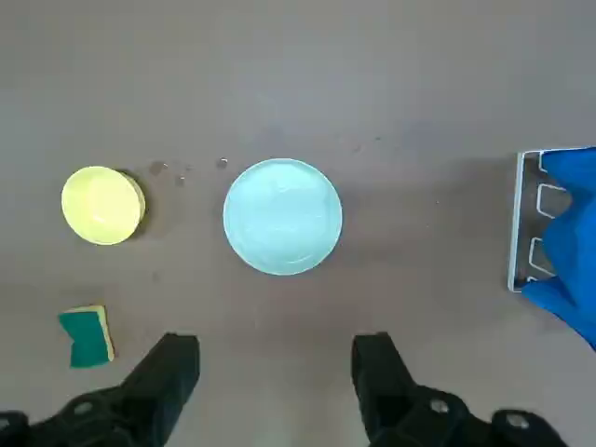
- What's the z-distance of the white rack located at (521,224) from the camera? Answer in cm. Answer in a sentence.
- The distance from the camera to the white rack located at (521,224) is 56.2 cm.
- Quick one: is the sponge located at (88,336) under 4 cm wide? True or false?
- false
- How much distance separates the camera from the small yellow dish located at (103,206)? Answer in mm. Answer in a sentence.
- From where the picture was taken, the small yellow dish located at (103,206) is about 567 mm away.
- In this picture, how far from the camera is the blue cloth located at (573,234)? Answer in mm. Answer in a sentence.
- The range from the camera to the blue cloth located at (573,234) is 428 mm.
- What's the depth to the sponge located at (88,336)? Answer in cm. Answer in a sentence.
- The sponge located at (88,336) appears at a camera distance of 61.7 cm.
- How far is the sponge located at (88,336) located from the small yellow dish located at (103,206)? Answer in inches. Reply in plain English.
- Straight-line distance, the sponge located at (88,336) to the small yellow dish located at (103,206): 9.2 in.
